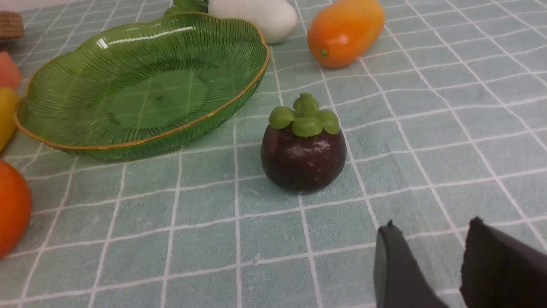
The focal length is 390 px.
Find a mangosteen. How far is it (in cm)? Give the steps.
Position in the image: (303, 154)
Endpoints: (289, 107), (315, 190)
Span in the image = sqrt((315 - 289)**2 + (190 - 107)**2) = 87 px
Real span ~ 6.1 cm
Depth = focal length * real span / span in the image = 390 * 6.1 / 87 = 27.3 cm
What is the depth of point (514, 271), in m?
0.09
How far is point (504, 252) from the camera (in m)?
0.09
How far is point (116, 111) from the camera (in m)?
0.41
